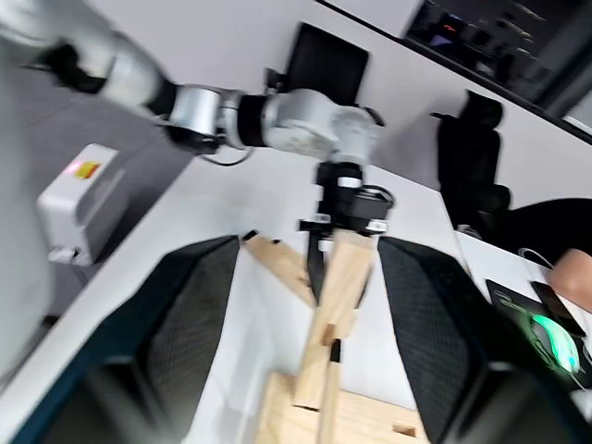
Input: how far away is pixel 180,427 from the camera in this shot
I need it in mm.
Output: Close to 68 millimeters.
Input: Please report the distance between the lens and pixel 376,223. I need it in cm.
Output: Estimated at 30.4 centimeters.
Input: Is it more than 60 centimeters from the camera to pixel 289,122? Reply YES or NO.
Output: NO
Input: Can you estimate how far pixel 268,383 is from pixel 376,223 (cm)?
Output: I get 23.8 centimeters.
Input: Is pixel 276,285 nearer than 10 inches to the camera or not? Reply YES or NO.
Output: NO
